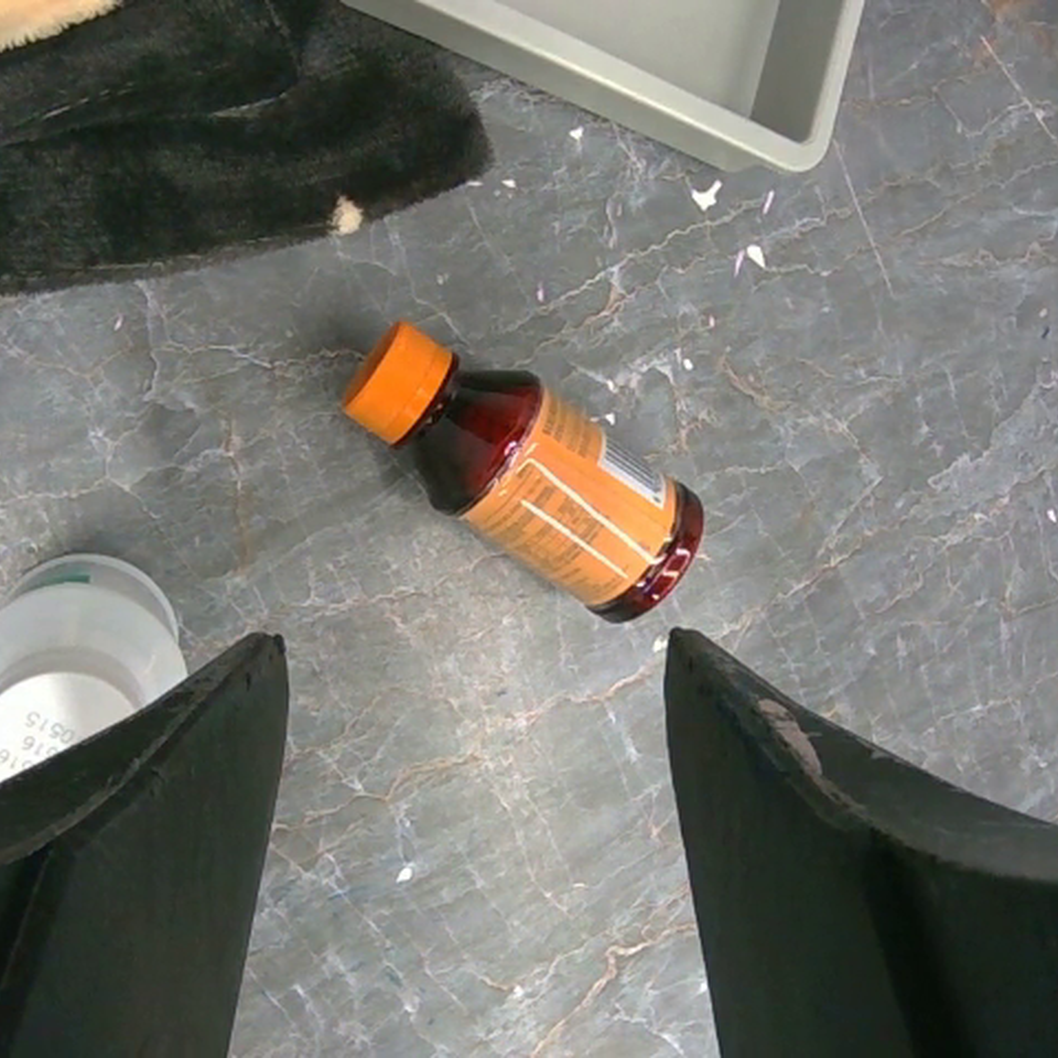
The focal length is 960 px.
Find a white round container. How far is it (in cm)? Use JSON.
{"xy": [69, 660], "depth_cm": 16.5}
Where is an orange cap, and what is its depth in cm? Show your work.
Position in the image: (402, 375)
Edge pixels: (367, 428), (427, 339)
Size in pixels = sqrt((427 - 367)^2 + (428 - 339)^2) = 107 px
Real size: about 2.7 cm
Distance = focal length * real size / size in pixels = 960 * 2.7 / 107 = 24.2 cm
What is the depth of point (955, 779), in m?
0.353
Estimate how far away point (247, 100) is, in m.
0.240
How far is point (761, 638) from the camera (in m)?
0.320
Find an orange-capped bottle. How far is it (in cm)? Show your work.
Position in the image: (525, 468)
Edge pixels: (367, 363), (682, 573)
Size in pixels = sqrt((682 - 367)^2 + (573 - 363)^2) = 379 px
Real size: about 10.0 cm
Distance = focal length * real size / size in pixels = 960 * 10.0 / 379 = 25.3 cm
